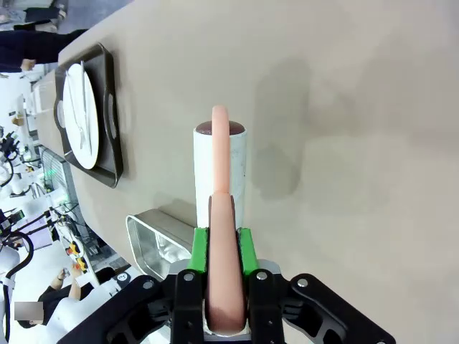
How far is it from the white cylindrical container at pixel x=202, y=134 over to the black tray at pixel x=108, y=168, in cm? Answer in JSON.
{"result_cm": 43.0}

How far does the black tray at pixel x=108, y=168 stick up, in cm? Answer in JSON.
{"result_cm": 2.9}

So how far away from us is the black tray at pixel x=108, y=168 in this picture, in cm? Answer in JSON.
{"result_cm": 53.2}

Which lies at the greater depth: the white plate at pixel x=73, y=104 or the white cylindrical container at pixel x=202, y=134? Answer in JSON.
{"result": "white plate"}

